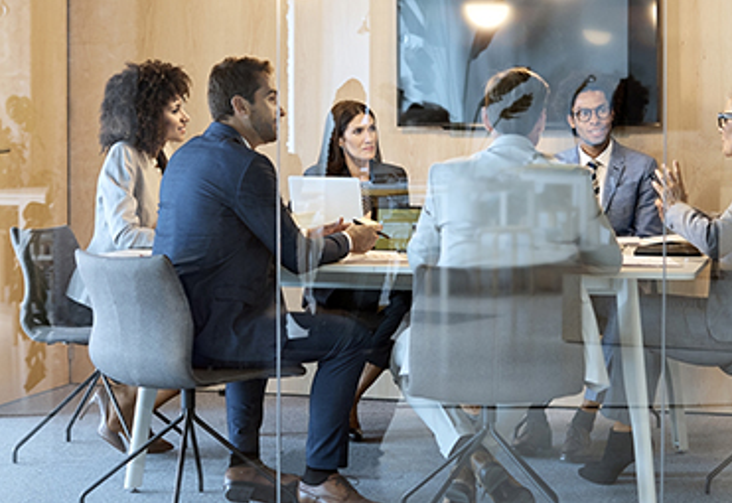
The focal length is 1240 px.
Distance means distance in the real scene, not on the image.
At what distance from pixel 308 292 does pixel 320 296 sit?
36 mm

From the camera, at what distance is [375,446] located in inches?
139

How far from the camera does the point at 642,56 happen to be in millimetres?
3237

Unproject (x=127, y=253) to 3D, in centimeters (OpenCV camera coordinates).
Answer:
(-69, 1, 360)

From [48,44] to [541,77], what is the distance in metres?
1.49

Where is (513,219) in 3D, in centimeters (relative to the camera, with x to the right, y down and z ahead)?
(40, -9, 333)

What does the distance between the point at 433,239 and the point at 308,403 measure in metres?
0.60

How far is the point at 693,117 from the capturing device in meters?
3.26

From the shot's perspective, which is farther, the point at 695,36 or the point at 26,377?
the point at 26,377

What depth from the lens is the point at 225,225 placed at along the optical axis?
351 centimetres

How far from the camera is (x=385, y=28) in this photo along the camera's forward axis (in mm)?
3374

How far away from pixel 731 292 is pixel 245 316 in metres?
1.34

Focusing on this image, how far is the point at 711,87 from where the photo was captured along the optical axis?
326 cm

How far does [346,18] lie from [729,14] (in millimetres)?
1027

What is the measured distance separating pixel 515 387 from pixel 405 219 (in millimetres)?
542

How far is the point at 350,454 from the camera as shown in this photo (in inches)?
139

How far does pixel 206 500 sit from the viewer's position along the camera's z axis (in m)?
3.66

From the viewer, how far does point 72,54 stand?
12.0 ft

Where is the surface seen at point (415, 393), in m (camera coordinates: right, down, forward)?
(0.14, 0.39, 3.47)
